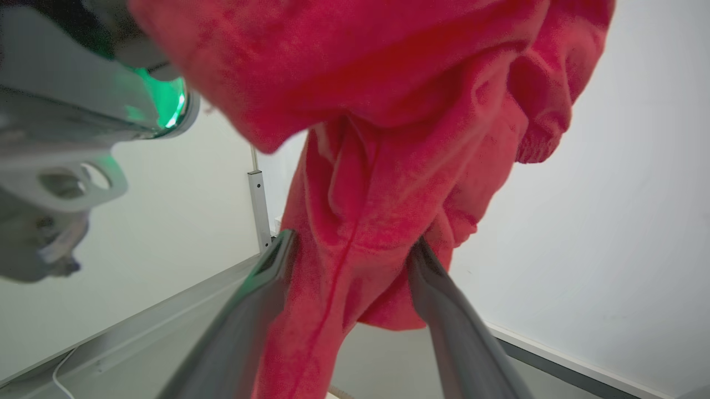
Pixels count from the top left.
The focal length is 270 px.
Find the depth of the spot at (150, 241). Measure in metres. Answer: 0.573 m
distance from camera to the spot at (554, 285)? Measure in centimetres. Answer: 56.8 cm
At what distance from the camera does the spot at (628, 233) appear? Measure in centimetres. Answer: 45.8 cm
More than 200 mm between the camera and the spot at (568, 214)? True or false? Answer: true
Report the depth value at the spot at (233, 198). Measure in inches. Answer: 31.4 in
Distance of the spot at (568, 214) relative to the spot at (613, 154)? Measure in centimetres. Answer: 12.6 cm
